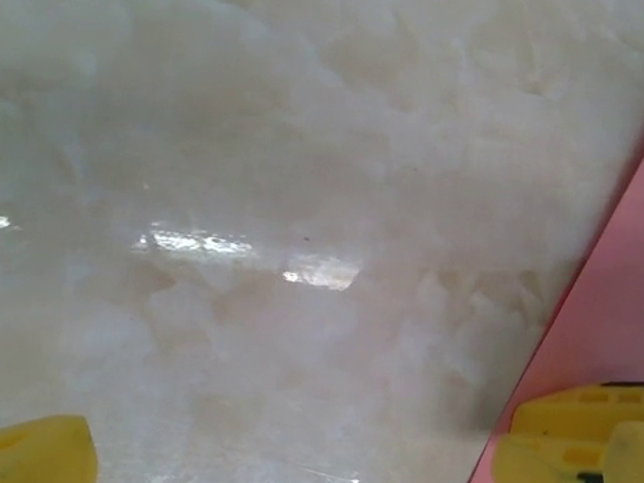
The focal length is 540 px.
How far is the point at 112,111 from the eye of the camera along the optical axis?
139 millimetres

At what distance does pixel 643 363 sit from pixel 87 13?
24.4 cm

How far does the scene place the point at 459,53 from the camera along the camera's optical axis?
0.18m

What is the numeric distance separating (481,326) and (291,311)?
0.07m

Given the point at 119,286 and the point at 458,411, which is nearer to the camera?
the point at 119,286

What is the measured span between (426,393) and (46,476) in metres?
0.13

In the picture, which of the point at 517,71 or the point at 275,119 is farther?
the point at 517,71

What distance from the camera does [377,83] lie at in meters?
0.17

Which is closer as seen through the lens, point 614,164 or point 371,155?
point 371,155

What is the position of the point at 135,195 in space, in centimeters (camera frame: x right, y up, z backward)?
(-4.8, 1.2, -14.3)

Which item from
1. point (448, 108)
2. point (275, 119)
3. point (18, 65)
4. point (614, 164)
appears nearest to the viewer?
point (18, 65)

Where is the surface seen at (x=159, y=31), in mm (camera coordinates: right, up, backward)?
(-42, 54, -142)

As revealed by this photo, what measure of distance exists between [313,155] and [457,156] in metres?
0.05

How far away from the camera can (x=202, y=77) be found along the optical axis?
0.15 meters

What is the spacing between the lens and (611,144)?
21.0 centimetres

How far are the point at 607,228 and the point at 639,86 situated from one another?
60 millimetres

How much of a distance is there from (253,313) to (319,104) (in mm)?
64

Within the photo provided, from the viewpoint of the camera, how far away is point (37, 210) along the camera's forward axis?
13.5 centimetres

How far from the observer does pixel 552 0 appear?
0.19 metres

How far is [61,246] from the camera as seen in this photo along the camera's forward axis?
0.14 metres

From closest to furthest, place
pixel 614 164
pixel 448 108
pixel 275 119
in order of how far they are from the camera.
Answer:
1. pixel 275 119
2. pixel 448 108
3. pixel 614 164

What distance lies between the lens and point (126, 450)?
0.481 feet

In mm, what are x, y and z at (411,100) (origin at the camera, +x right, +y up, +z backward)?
(29, 45, -173)
